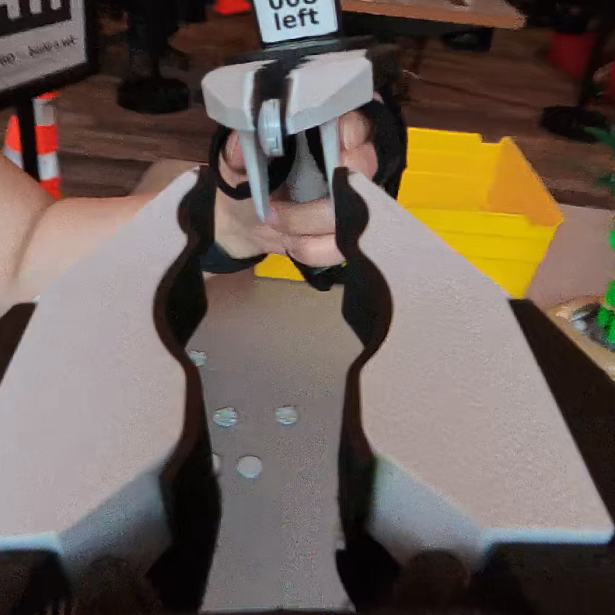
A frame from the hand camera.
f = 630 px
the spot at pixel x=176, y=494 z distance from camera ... 74 millimetres
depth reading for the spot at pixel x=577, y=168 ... 2888 millimetres
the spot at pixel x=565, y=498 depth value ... 71 millimetres
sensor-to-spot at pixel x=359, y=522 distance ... 84 millimetres
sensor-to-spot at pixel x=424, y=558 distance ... 65 millimetres
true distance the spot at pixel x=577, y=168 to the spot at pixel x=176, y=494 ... 3157 millimetres
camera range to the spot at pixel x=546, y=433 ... 77 millimetres
